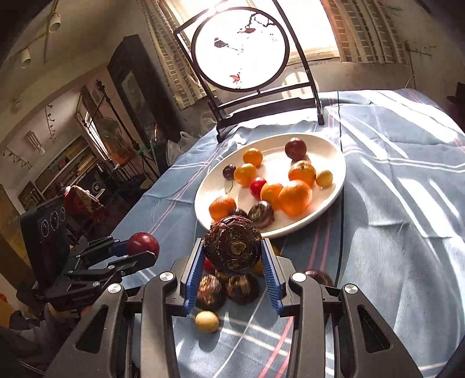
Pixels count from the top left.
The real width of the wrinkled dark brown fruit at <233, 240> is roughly 3.8 centimeters.
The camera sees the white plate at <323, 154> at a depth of 27.3 centimeters.
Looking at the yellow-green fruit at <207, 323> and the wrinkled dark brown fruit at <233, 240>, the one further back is the yellow-green fruit.
